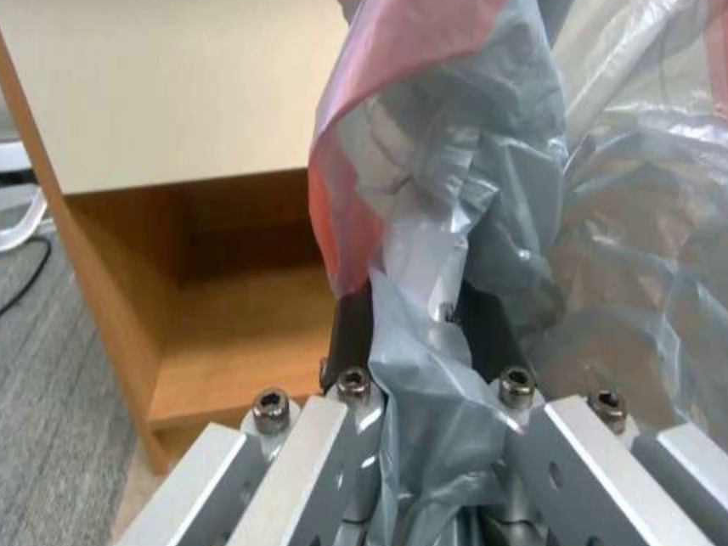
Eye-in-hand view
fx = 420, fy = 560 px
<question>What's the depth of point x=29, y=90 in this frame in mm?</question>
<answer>Roughly 289 mm.</answer>
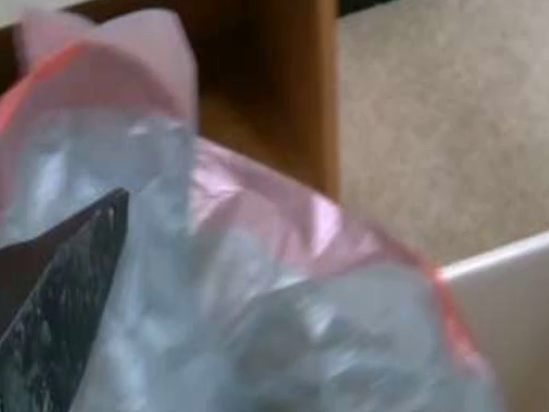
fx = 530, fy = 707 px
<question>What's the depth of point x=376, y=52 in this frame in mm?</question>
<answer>Roughly 762 mm.</answer>
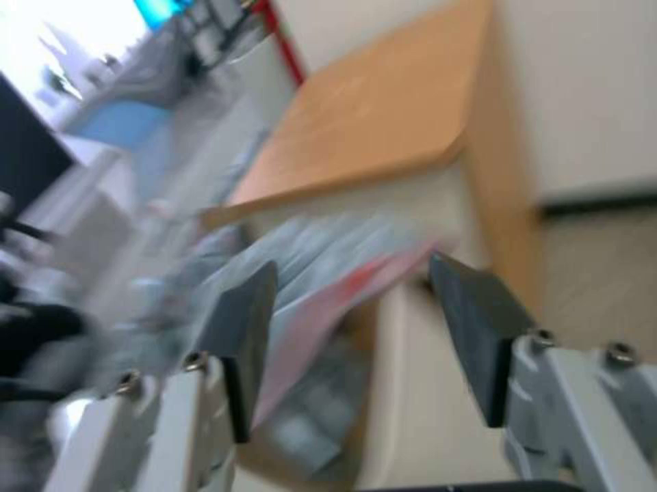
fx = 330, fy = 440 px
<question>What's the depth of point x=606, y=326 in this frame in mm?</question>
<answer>Roughly 682 mm.</answer>
